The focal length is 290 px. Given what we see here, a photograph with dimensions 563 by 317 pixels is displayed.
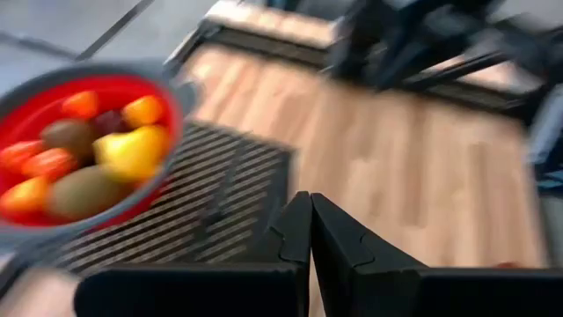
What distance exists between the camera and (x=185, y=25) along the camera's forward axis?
2188mm

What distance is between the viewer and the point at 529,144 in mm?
556

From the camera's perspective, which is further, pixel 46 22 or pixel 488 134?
pixel 46 22

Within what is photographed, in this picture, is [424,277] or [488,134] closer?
[424,277]

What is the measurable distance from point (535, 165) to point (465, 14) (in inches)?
19.02

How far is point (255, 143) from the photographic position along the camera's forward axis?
36.5cm

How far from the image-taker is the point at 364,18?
51.5 cm

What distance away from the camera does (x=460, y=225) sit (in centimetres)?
46.3

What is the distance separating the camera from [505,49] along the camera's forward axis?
7.57 inches

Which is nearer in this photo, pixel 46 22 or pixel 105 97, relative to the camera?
pixel 105 97

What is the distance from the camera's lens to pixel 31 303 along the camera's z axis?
373 millimetres

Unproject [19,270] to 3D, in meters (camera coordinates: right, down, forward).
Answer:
(-0.364, 0.152, 0.390)

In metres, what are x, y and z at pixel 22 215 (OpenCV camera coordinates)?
(-0.220, 0.046, 0.238)

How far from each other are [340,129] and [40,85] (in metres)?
0.454

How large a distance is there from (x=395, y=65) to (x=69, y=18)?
2.813m

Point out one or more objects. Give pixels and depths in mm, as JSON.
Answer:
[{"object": "lemon", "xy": [134, 151], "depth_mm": 267}]

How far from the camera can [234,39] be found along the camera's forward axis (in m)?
0.680

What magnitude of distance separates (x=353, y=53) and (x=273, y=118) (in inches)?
8.64
